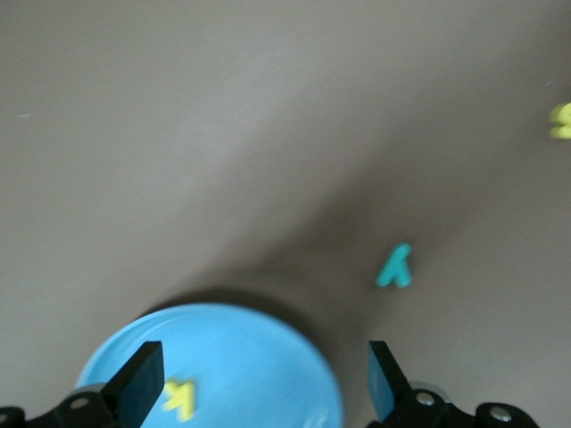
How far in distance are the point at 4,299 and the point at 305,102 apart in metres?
0.266

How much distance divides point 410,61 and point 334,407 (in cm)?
25.6

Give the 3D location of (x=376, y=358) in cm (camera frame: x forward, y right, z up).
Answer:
(13.3, 3.4, -5.4)

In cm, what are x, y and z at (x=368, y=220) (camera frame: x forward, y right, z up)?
(25.5, 5.9, -0.2)

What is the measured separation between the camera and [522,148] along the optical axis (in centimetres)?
24.7

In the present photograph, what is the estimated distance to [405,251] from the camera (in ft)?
0.837

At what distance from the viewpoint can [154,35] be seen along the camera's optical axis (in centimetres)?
22.5

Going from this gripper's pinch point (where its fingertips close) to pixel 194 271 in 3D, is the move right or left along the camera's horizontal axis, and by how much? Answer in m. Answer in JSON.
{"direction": "left", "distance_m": 0.060}

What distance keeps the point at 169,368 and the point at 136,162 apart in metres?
0.159

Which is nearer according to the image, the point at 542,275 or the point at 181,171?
the point at 181,171

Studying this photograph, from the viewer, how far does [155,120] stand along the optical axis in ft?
0.773

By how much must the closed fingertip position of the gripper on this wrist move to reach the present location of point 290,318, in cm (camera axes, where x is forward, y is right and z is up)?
(10.4, 1.2, -1.6)

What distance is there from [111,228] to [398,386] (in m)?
0.219

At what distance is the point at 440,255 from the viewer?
0.262 meters

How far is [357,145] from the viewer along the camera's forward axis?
24.3cm

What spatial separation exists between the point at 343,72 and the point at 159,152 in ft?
0.452

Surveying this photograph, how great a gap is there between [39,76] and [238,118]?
0.134 m

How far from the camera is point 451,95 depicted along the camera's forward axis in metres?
0.238

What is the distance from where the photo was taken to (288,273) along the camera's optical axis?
0.856 feet

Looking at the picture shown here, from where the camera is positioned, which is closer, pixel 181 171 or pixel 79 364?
pixel 181 171

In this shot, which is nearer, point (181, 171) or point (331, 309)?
point (181, 171)

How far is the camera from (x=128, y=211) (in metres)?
0.248

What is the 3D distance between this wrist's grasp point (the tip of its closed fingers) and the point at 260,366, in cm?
11.7

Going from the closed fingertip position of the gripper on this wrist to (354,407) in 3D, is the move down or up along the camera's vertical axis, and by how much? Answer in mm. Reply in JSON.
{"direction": "down", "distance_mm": 96}

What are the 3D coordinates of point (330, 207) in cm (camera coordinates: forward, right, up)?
(25.2, 3.1, 0.8)
